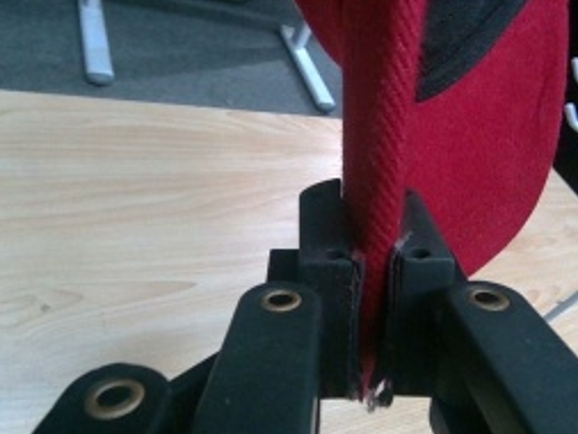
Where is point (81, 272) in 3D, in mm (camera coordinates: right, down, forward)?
(-132, 35, 321)

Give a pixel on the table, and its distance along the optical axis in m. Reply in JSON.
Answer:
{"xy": [53, 229], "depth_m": 0.334}

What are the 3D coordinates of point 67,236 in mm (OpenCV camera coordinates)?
(-146, 13, 334)

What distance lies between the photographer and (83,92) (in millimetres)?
1334

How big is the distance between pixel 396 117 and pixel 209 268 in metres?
0.294

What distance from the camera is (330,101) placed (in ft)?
5.648

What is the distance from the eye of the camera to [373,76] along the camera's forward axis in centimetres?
7.9

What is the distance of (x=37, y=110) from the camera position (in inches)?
15.67

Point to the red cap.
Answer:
(496, 138)

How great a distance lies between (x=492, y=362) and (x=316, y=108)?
1.701 meters

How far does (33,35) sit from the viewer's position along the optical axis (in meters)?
1.416

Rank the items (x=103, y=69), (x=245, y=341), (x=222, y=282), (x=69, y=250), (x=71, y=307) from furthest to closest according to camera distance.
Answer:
(x=103, y=69), (x=222, y=282), (x=69, y=250), (x=71, y=307), (x=245, y=341)

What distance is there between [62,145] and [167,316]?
0.165 metres

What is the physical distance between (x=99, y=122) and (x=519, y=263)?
0.428 metres

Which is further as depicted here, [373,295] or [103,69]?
[103,69]

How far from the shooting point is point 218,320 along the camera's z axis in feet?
1.097

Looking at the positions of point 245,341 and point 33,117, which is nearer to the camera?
point 245,341

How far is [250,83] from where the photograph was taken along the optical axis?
166.6 centimetres

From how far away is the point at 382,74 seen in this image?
0.078 meters
